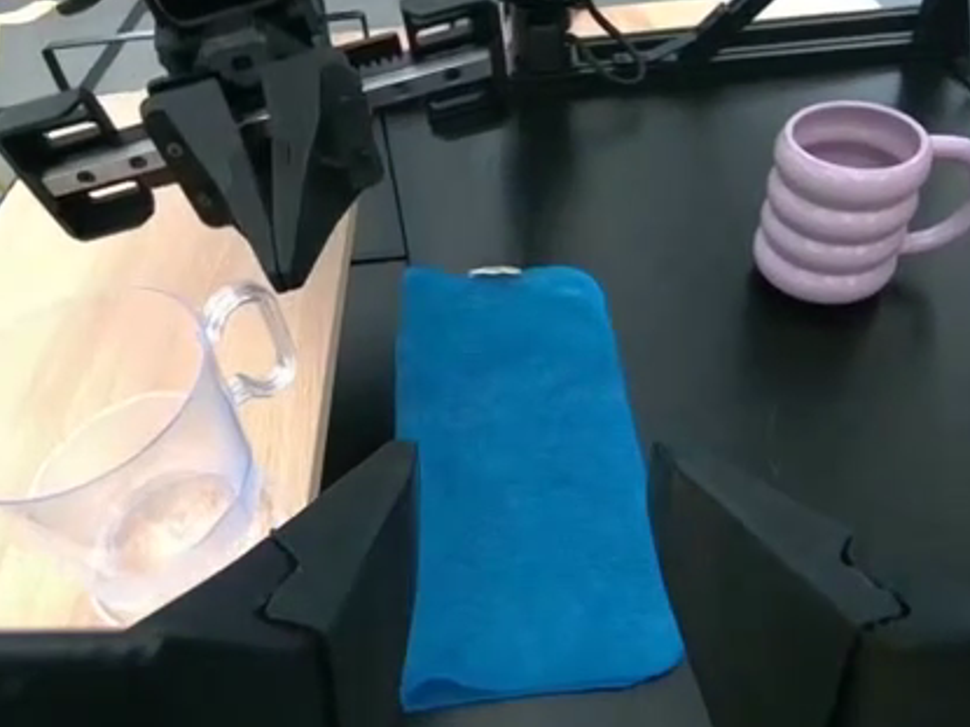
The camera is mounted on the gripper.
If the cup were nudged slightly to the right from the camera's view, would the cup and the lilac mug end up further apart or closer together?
closer together
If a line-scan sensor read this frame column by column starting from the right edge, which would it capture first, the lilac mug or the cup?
the lilac mug
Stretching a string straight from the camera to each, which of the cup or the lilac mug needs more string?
the lilac mug
